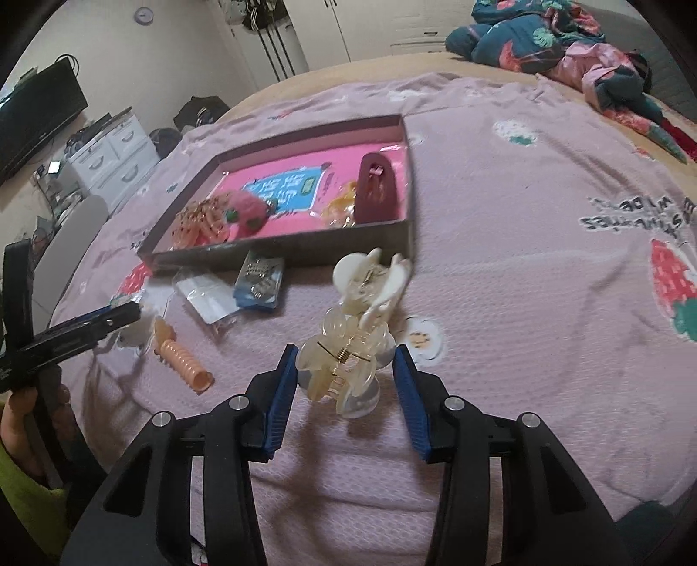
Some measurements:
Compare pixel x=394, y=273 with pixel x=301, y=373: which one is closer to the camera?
Pixel x=301, y=373.
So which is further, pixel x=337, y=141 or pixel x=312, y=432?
Pixel x=337, y=141.
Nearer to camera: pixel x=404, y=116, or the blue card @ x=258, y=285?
The blue card @ x=258, y=285.
